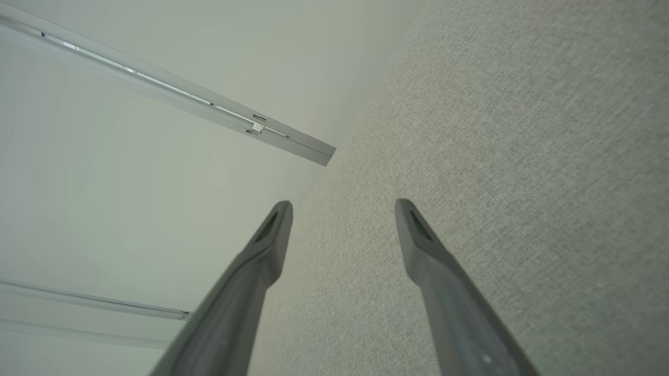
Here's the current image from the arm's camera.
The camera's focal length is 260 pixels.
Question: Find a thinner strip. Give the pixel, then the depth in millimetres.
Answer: <94, 302>, 1030mm

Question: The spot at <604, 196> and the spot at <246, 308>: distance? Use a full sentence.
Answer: The spot at <604, 196> and the spot at <246, 308> sit about 154mm from each other.

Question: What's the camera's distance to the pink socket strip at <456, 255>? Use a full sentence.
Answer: I can't answer that: there isn't a pink socket strip in the photo.

